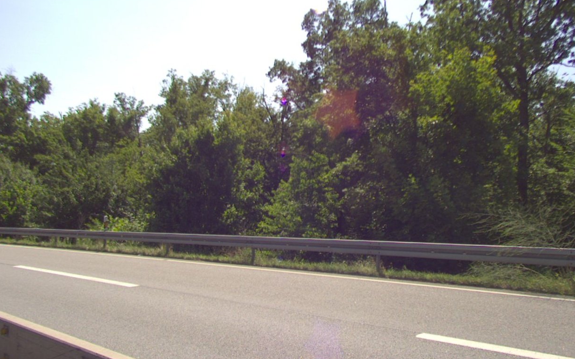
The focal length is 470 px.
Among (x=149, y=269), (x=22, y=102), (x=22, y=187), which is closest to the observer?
(x=149, y=269)

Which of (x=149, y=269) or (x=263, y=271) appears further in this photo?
(x=149, y=269)

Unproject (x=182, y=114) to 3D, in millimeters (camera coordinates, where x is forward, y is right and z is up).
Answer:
(38282, -8532, 5083)

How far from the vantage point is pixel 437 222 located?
1495cm

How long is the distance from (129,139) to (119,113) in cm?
876

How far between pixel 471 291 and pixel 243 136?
14899mm

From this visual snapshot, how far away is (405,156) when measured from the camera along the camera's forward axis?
15.0m

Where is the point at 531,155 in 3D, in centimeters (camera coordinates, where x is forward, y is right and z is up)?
(2366, 1207, 112)

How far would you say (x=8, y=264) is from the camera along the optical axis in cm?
1409

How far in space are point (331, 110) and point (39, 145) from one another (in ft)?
124

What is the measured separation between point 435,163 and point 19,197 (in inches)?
1111

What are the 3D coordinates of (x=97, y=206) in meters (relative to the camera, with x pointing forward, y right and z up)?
(27.17, -11.15, -1.50)

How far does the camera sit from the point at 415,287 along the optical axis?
8.98 metres

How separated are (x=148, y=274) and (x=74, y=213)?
17886 millimetres

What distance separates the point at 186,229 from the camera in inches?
782

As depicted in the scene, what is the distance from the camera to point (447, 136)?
1416 cm

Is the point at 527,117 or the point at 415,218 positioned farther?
the point at 527,117

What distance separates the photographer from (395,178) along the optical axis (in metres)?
17.3

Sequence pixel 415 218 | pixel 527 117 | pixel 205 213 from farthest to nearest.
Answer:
1. pixel 527 117
2. pixel 205 213
3. pixel 415 218

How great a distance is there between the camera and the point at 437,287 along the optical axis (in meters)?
8.91

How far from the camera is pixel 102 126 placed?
44.0 metres

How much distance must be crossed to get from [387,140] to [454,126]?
379 centimetres

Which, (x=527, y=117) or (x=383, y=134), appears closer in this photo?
(x=383, y=134)
